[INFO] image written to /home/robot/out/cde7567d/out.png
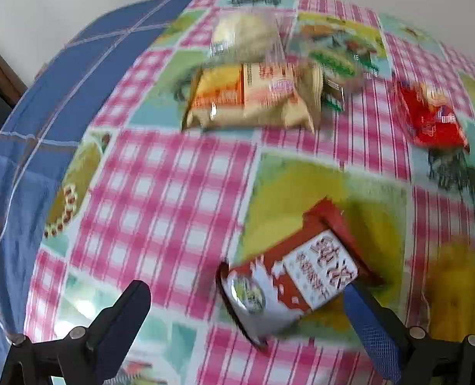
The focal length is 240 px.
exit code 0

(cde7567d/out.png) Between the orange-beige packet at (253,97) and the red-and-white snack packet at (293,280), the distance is 11.5 cm.
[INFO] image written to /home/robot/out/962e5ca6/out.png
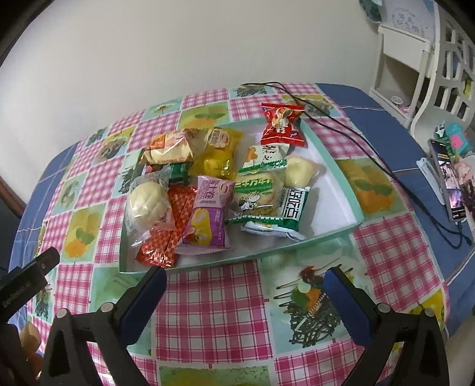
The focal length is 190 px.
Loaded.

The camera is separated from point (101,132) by 46.8 cm.
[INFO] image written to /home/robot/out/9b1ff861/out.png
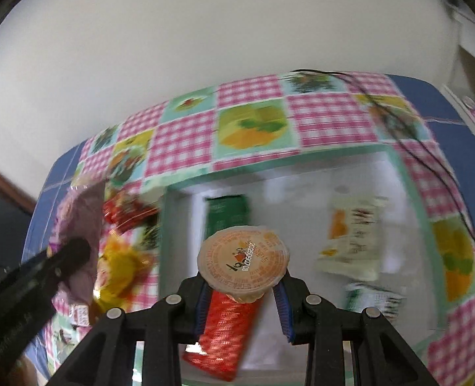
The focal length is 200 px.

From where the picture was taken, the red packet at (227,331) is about 15.9 cm away.
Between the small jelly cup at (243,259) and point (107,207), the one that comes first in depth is the small jelly cup at (243,259).
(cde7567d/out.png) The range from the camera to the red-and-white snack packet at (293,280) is 10.7 cm.
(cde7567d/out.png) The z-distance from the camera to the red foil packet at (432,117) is 12.2 cm.
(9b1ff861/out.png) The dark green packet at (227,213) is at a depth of 20.6 cm.
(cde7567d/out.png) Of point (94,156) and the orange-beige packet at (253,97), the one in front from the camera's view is the orange-beige packet at (253,97).
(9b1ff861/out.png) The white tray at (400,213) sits 17.6 cm from the camera.
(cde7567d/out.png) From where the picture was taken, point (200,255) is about 14.0 cm away.
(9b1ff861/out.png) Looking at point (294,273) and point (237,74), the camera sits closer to point (294,273).
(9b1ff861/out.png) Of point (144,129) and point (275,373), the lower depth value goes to point (275,373).
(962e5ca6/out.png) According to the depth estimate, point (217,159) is 24.4 cm from the camera.
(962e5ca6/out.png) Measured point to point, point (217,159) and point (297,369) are 25.6 cm apart.
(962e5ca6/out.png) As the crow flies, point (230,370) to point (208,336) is 4.2 cm.
